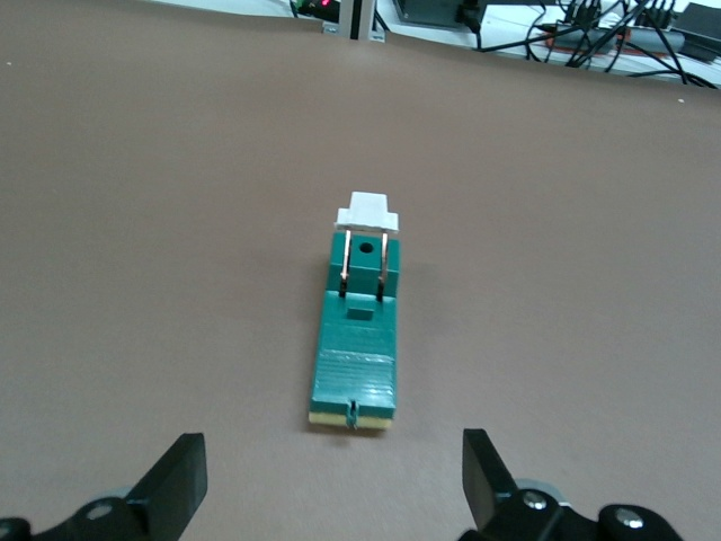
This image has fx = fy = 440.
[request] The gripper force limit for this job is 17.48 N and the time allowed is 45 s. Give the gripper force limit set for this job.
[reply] The gripper force limit is 17.48 N.
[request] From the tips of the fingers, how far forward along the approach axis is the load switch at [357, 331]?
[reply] Along the gripper's pointing direction, the load switch at [357, 331] lies ahead of the fingertips by 76 mm.
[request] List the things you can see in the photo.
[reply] A green switch with a white handle, two black gripper fingers, a brown surface, and black cables with electronics in the background.
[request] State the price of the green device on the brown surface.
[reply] Can't tell from the photo
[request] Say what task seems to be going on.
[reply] Probably operating or grasping a switch
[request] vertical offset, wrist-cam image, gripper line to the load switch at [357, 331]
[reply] On the wrist cam picture, the load switch at [357, 331] is away from where the fingers aim, vertically, by 25 mm up.
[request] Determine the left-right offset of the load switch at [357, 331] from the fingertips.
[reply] The TCP must translate sideways to align with the load switch at [357, 331], by 7 mm to the right.
